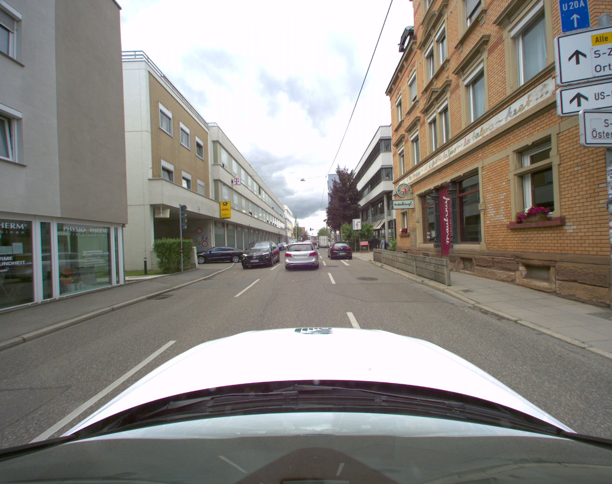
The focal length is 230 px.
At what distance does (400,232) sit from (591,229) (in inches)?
406

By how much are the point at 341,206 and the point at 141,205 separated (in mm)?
25553

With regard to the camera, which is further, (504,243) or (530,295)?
(504,243)

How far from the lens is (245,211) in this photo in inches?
1290

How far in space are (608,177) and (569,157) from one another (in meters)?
0.81

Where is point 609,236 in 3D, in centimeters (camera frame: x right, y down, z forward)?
(528, -7, 405)

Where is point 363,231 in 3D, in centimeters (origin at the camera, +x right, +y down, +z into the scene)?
(605, -102, 2588)

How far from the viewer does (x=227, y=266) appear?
16.4 metres

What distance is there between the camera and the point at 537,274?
6017mm

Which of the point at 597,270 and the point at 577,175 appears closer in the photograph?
the point at 597,270

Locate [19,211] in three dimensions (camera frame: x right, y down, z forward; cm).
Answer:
(-784, -77, 618)

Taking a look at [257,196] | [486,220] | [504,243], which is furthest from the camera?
[257,196]

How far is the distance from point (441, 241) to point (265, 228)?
123 feet

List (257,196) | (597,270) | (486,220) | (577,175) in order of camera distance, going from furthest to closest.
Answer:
1. (257,196)
2. (486,220)
3. (577,175)
4. (597,270)

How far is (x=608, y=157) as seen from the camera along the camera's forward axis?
14.9ft

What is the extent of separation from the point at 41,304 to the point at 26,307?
451 millimetres

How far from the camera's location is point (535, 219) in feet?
19.1

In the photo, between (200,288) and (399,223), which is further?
(399,223)

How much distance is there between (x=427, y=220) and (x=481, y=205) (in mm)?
7698

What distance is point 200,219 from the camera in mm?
23144

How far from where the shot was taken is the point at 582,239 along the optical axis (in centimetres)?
489

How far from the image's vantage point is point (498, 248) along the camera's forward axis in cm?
712

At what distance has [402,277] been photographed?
9.33m
